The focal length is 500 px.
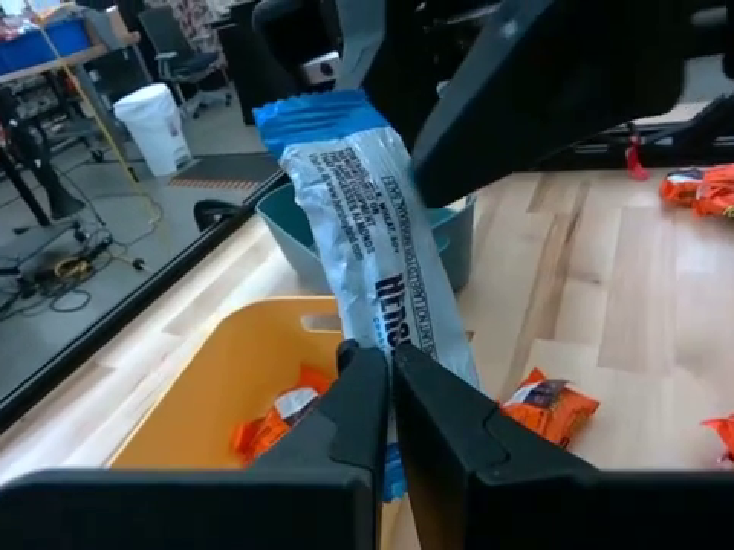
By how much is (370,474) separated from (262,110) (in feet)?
0.28

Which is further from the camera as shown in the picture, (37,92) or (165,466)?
(37,92)

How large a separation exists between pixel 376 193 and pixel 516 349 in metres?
0.28

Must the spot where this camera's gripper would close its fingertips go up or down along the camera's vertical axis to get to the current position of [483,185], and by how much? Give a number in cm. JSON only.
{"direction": "up", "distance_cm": 4.0}

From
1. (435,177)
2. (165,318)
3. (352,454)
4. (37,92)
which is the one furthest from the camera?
(37,92)

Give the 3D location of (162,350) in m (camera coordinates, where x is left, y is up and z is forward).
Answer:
(0.196, -0.073, 0.465)

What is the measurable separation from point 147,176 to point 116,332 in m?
3.97

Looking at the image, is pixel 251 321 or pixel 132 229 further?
pixel 132 229

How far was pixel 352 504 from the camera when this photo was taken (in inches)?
1.38

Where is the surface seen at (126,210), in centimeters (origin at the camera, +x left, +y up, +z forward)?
(173.1, 46.6, 347.6)

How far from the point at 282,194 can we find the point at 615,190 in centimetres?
34.0

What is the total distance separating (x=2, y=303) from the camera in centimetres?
261.3

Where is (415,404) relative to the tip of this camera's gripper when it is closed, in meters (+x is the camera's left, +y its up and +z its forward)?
(-0.003, -0.001, -0.028)

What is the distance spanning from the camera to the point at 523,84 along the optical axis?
110 mm

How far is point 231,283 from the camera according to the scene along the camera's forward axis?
0.54 m

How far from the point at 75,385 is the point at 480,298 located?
0.38m

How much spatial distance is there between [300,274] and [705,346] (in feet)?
1.11

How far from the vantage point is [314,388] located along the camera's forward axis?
0.35 meters

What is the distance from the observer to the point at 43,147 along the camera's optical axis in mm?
3332

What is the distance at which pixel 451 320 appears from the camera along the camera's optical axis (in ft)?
0.38

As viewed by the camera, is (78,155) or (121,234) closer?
(121,234)

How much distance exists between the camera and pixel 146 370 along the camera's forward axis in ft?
1.46

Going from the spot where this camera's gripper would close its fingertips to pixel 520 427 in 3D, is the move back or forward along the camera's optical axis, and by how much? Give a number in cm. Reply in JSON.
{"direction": "back", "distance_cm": 4.0}

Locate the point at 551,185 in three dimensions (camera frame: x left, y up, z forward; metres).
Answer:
(-0.200, 0.098, 0.550)

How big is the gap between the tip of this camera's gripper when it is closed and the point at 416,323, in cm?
1.1

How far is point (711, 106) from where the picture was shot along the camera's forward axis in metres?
0.49

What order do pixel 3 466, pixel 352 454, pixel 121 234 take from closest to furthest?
pixel 352 454 → pixel 3 466 → pixel 121 234
